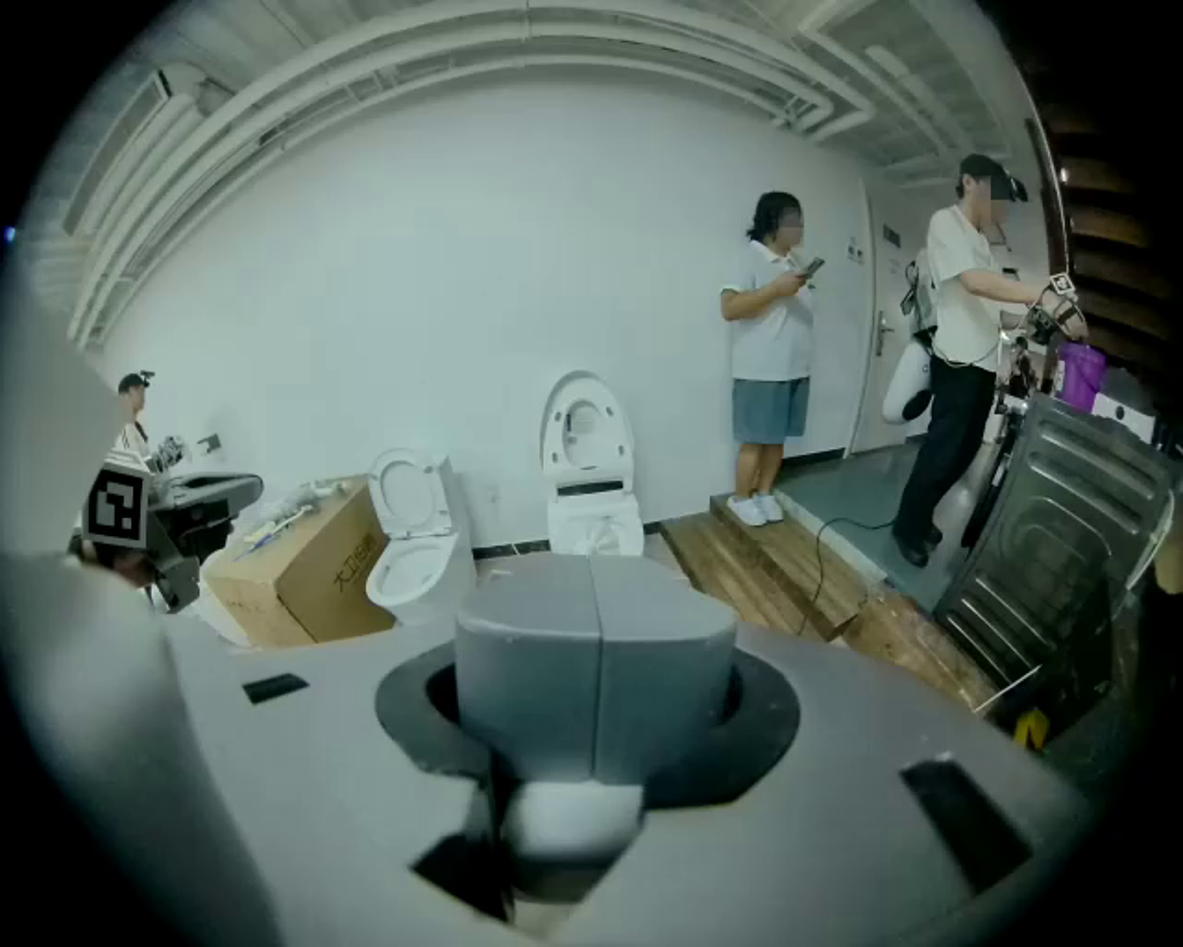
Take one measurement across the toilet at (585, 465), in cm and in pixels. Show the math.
True size: about 41.7 cm
Edges: (541, 470), (633, 460)
Size in pixels = sqrt((633 - 541)^2 + (470 - 460)^2) = 93 px
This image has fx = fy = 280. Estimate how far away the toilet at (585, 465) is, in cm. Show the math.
Distance = focal length * true size / size in pixels = 280 * 41.7 / 93 = 125.5 cm
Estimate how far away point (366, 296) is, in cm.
97.0
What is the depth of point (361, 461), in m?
1.282
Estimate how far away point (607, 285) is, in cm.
114.5
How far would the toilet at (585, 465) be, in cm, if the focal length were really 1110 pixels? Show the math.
Distance = focal length * true size / size in pixels = 1110 * 41.7 / 93 = 497.7 cm
